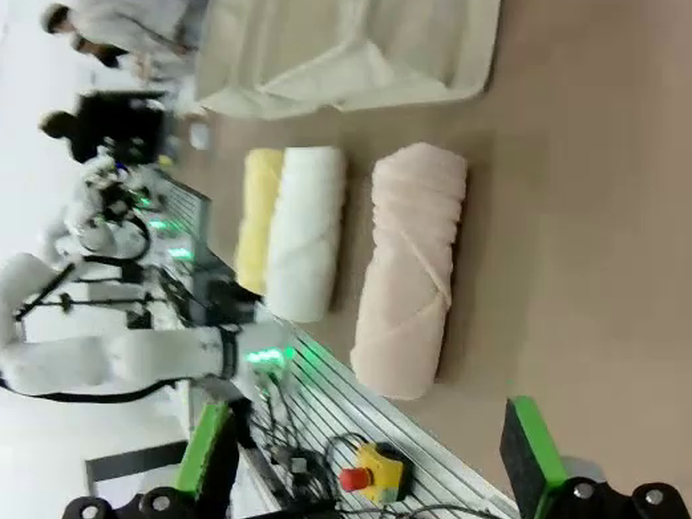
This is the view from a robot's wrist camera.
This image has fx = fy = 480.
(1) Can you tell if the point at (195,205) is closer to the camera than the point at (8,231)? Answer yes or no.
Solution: yes
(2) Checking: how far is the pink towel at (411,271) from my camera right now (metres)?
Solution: 0.38
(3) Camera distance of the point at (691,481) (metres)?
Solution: 0.22
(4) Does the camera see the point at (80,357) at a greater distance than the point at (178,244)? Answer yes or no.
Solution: no
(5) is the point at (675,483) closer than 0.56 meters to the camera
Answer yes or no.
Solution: yes
